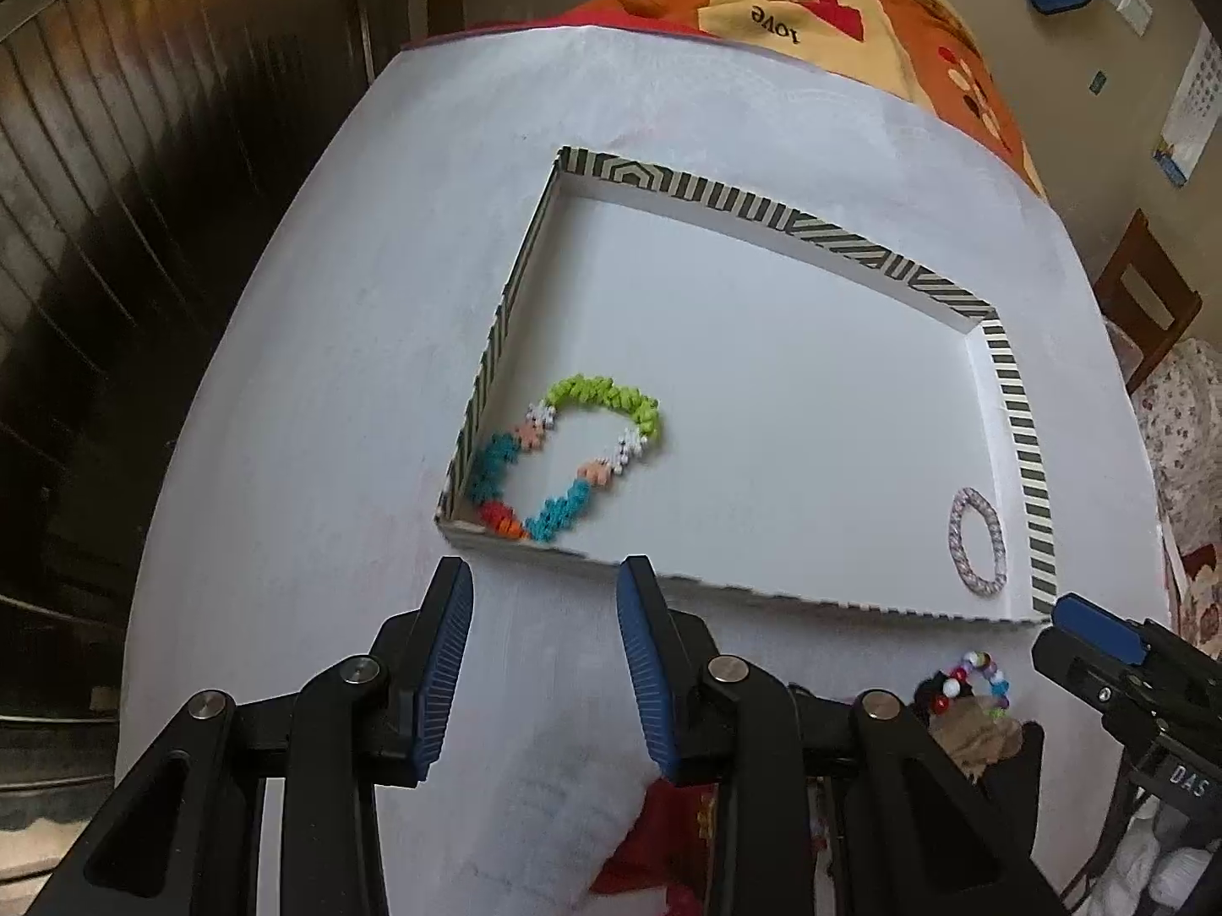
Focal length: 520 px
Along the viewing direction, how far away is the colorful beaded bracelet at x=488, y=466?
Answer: 21.0 centimeters.
